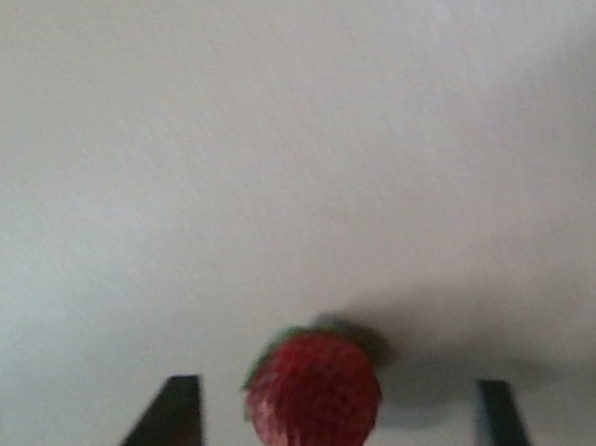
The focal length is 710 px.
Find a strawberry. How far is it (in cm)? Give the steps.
Position in the image: (313, 388)
Edge pixels: (251, 371), (370, 431)
Apparent size = sqrt((370 - 251)^2 + (431 - 371)^2) = 133 px
Real size ≈ 3.3 cm
Distance from the camera = focal length * real size / apparent size = 710 * 3.3 / 133 = 17.6 cm
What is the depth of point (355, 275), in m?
0.180
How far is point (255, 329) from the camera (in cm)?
20.0
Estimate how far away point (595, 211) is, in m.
0.148
